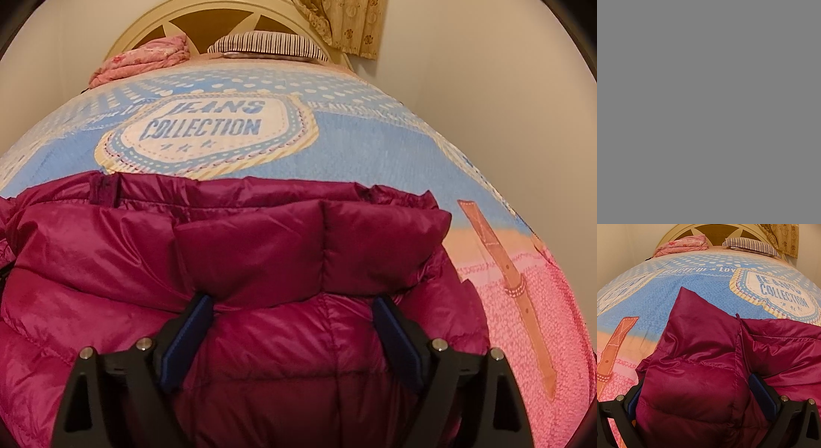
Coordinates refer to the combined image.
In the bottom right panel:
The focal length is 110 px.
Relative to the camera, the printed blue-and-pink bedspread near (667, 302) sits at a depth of 20 cm.
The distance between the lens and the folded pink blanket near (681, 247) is 82 cm.
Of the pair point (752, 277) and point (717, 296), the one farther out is point (752, 277).
